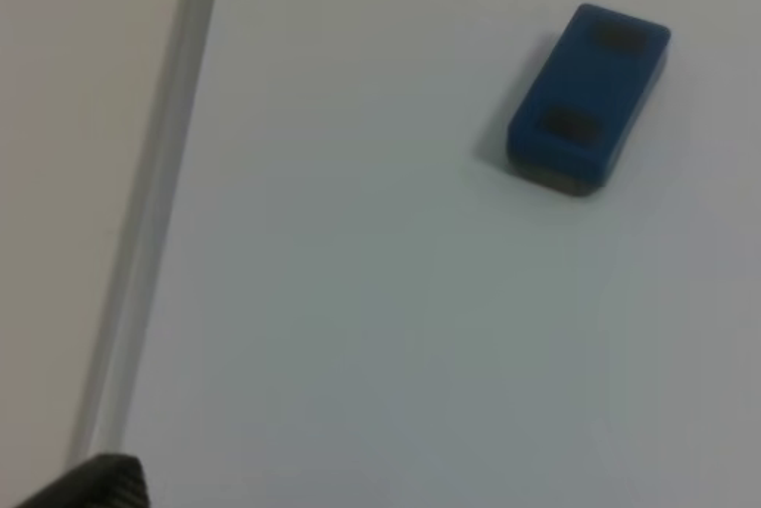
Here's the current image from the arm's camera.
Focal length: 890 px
(1) Give me the width of the eraser at (574, 120), please. In m, please. Leave out the unit.
Solution: 0.047
(2) From this vantage point, how far off is the eraser at (574, 120) (m)? Leave out the unit.
Solution: 0.381
